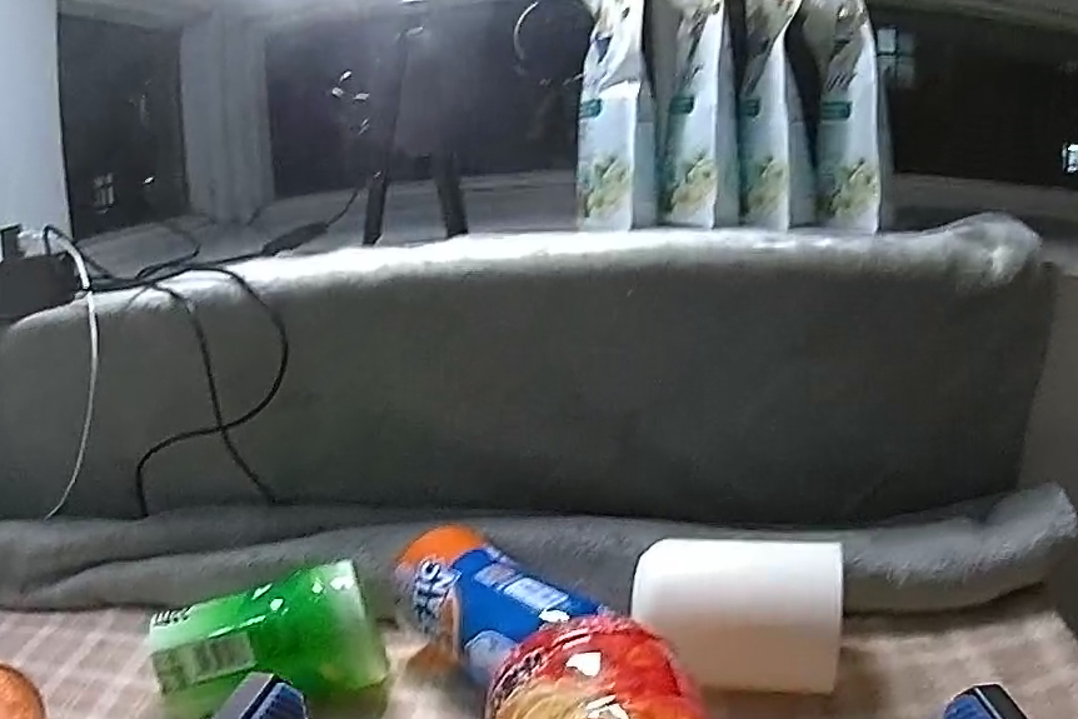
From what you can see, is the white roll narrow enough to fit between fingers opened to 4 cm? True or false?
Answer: False.
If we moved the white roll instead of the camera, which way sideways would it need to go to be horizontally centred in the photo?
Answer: left
